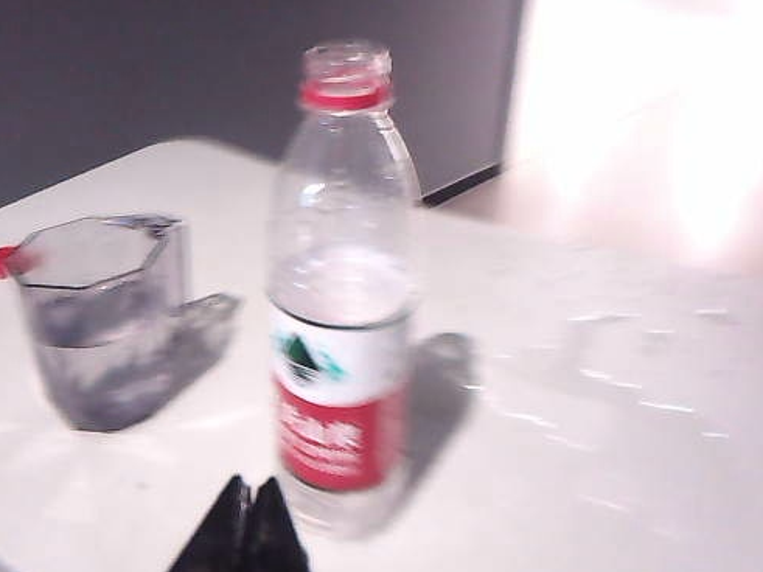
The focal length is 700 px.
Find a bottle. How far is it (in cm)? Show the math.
Pixel: (341, 288)
Edges: (267, 285), (413, 290)
Span in the image = sqrt((413 - 267)**2 + (290 - 285)**2) = 146 px
True span ~ 6.0 cm
Depth = focal length * true span / span in the image = 700 * 6.0 / 146 = 28.8 cm
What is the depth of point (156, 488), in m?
0.374
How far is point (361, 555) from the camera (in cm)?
33.7
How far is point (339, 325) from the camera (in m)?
0.279
